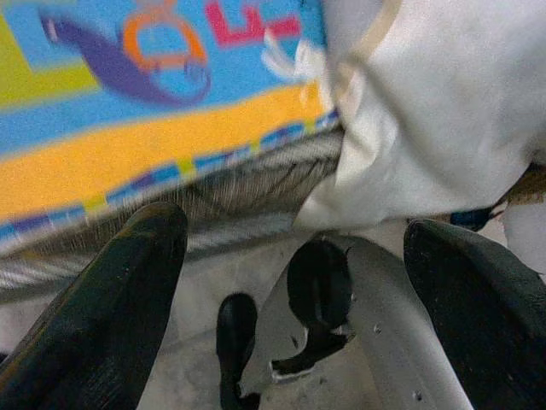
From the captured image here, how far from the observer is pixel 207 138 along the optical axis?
13.2cm

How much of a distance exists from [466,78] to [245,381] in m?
0.537

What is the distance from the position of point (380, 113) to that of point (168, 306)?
0.114 metres

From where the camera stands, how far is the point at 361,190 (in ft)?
0.533

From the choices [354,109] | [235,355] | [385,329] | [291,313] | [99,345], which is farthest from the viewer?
[235,355]

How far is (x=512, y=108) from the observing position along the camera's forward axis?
0.138m

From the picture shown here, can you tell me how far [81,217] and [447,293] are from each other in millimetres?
109

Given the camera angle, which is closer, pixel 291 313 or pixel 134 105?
pixel 134 105

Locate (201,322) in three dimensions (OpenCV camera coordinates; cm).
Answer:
(-12.9, 20.4, 59.8)

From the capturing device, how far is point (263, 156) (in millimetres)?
144

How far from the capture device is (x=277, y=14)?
0.490ft

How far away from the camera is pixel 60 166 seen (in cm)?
10.8

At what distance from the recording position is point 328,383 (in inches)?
26.46

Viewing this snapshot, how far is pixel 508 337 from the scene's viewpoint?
0.201 ft

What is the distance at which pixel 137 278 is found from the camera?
0.216ft

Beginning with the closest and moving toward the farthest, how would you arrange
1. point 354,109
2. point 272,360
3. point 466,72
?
point 466,72 → point 354,109 → point 272,360

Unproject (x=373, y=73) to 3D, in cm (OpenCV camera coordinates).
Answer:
(3.9, -5.3, 14.0)

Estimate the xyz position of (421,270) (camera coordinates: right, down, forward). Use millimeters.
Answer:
(39, 18, 94)

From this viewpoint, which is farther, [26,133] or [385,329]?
[385,329]

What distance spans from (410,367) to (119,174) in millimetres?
206

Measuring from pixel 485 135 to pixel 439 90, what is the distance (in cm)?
3.5

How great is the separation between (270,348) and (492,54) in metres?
0.346

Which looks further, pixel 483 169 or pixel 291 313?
pixel 291 313
